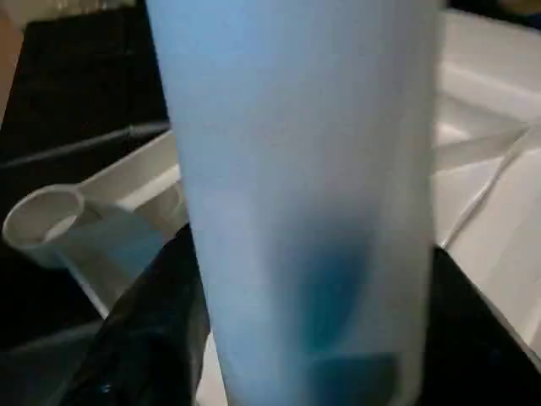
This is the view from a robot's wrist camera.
Question: How much distance separates the camera from the tube at column 295, row 194? Report lengths in cm. A rough figure will do.
Answer: 5 centimeters.

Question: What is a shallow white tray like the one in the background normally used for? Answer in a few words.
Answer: Holding or organizing items

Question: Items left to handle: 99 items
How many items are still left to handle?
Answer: There are 99 items left to handle.

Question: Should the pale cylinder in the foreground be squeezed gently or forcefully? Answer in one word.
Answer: Gently

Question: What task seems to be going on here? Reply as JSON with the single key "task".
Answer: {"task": "handling a pale cylindrical object"}

